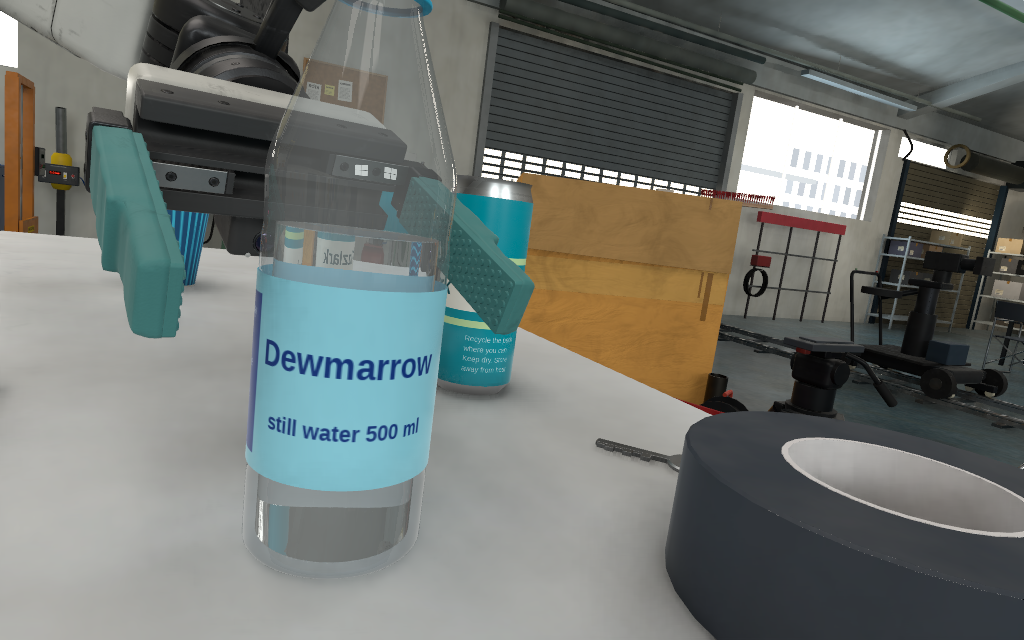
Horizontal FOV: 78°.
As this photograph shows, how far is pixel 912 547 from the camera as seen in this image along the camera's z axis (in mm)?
171

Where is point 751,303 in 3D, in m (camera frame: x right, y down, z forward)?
(3.908, -0.269, 10.376)

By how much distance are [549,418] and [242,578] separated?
233mm

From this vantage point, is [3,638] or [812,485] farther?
[812,485]

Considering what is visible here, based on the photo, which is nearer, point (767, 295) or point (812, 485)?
point (812, 485)

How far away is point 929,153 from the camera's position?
11.924 meters

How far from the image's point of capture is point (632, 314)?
3.938 meters

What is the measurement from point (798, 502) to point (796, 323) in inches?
432.05

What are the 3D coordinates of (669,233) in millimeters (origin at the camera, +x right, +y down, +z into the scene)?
(953, -523, 3848)

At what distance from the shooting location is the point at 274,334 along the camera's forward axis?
19.4 cm

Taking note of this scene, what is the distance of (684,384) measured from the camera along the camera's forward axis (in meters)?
4.024

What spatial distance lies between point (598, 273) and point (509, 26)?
494.4 centimetres

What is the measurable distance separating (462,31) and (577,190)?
4492 mm

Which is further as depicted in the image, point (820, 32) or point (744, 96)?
point (744, 96)

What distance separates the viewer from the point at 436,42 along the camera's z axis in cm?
724.4

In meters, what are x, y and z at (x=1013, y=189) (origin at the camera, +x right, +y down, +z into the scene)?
(10.263, -2.671, 13.013)

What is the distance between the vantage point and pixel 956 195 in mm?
12438

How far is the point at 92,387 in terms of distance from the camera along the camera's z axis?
1.166ft

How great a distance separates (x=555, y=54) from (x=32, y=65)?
5470mm

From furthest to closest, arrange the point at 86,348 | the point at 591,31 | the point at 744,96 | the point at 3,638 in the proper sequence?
the point at 744,96, the point at 591,31, the point at 86,348, the point at 3,638

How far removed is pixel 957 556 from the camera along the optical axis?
0.169 m

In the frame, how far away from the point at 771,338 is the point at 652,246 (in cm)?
432.6

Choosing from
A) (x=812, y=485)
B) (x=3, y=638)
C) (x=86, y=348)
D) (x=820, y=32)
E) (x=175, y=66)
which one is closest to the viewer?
(x=3, y=638)
